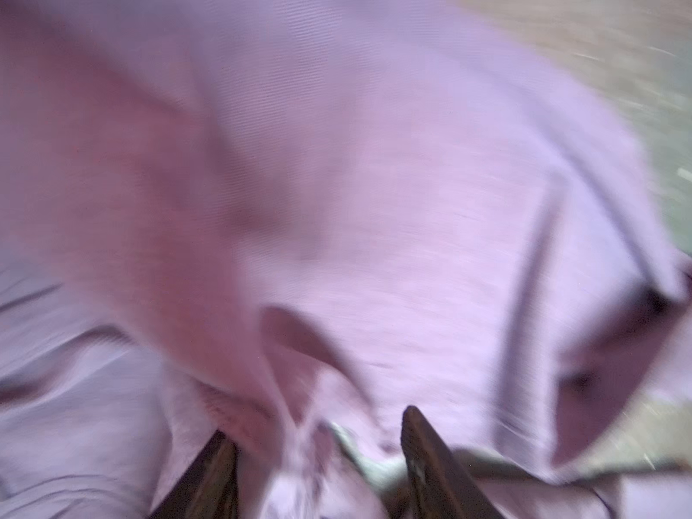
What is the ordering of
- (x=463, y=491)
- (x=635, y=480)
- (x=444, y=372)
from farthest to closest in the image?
(x=635, y=480)
(x=444, y=372)
(x=463, y=491)

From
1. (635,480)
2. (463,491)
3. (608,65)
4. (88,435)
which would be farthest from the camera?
(635,480)

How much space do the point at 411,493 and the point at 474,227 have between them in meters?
0.13

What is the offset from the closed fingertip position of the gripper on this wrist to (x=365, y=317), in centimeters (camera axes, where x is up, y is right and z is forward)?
(2.0, 1.8, 6.8)

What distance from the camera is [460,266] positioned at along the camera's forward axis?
0.17m

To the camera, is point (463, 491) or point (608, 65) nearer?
point (463, 491)

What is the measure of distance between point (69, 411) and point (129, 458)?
1.43 inches

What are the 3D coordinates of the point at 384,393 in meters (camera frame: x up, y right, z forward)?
(-0.074, 0.022, 0.174)

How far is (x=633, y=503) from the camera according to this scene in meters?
0.30

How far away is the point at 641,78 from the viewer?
0.23 m

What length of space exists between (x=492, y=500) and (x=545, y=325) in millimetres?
119

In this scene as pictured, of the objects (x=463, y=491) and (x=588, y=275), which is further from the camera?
(x=588, y=275)

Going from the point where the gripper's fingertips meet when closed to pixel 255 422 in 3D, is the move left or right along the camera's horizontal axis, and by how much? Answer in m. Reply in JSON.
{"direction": "left", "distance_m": 0.032}

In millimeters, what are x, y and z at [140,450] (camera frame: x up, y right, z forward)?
(-91, -104, 141)

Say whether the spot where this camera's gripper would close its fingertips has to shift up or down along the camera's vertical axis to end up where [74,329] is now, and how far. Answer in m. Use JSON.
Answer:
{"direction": "up", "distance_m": 0.021}

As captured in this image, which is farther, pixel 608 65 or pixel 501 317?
pixel 608 65

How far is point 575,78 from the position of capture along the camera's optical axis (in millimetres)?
206

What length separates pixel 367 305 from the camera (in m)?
0.16

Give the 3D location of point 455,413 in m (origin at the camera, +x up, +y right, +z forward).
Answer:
(-0.094, 0.071, 0.197)

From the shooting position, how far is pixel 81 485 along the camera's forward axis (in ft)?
0.44

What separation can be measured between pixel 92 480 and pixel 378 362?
0.504 feet

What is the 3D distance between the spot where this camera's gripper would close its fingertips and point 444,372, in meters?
0.11

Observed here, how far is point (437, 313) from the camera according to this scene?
0.17 metres

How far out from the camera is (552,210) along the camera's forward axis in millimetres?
202

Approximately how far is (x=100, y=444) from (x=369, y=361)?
0.460 feet

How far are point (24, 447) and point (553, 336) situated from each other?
0.987 ft

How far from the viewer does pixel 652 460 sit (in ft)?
0.98
